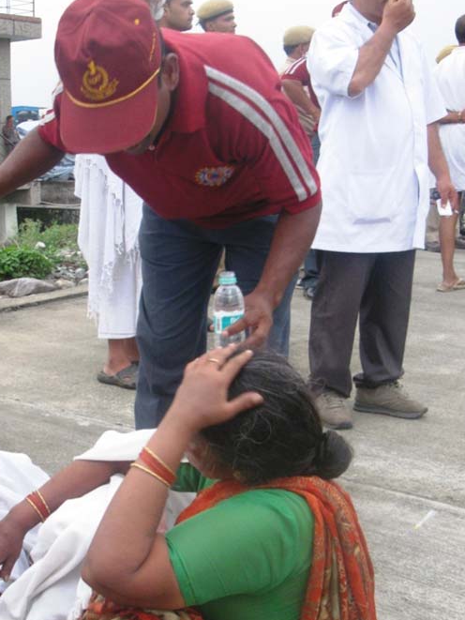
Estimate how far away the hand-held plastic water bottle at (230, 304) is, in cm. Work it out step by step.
Endpoints: (227, 271), (228, 344)
Physical size ≈ 23.5 cm
Apparent size = √((228 − 227)² + (344 − 271)²) = 73 px
Focal length ≈ 980 px
Depth = focal length × physical size ÷ apparent size = 980 × 23.5 ÷ 73 = 315.5 cm
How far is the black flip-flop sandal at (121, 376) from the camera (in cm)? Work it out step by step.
Endpoints: (97, 376), (137, 376)
Physical size ≈ 21.4 cm
Apparent size = 137 − 97 = 40 px
Depth = focal length × physical size ÷ apparent size = 980 × 21.4 ÷ 40 = 524.3 cm
